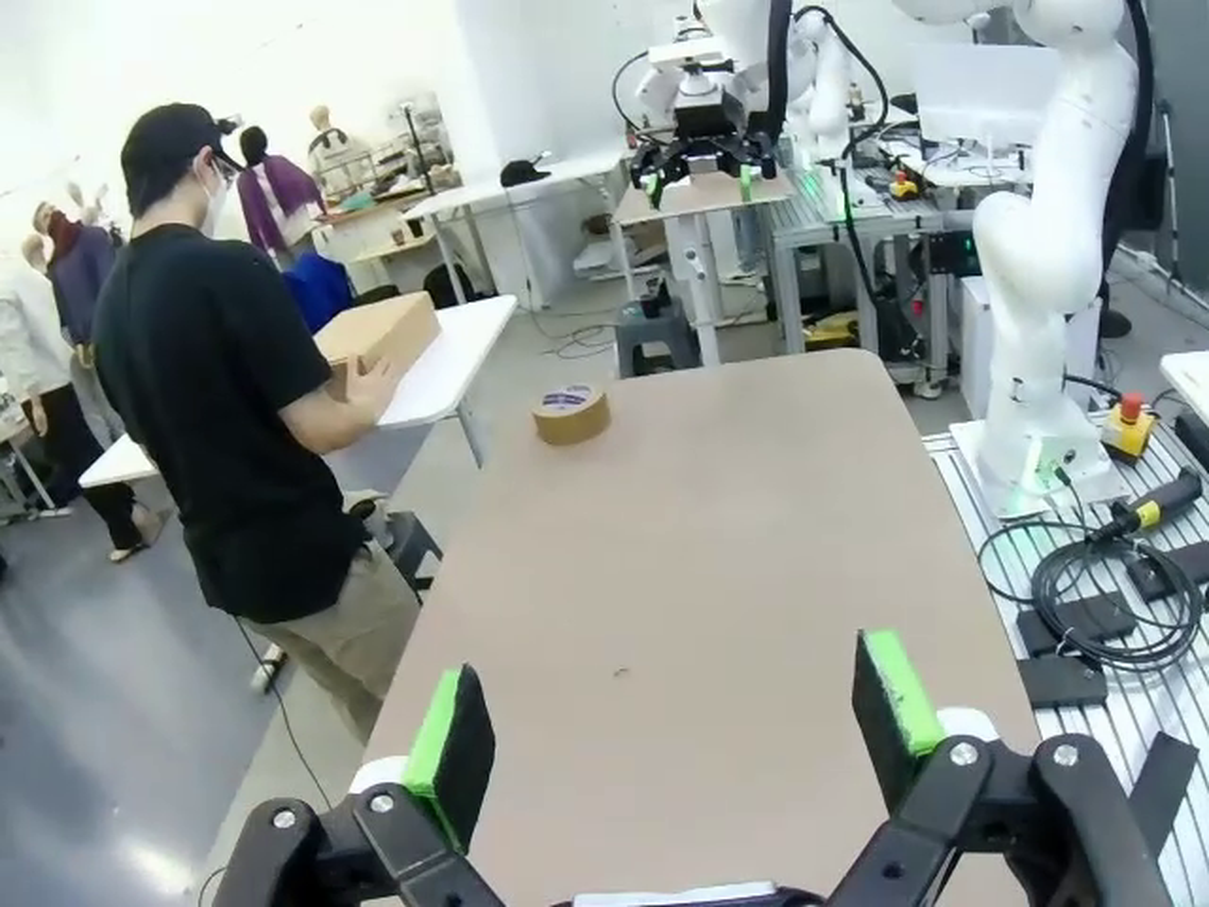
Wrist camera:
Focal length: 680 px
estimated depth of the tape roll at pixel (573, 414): 93.2 cm
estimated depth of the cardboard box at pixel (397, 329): 135.9 cm
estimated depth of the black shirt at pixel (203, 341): 74.4 cm
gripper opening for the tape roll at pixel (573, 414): 10.1 cm
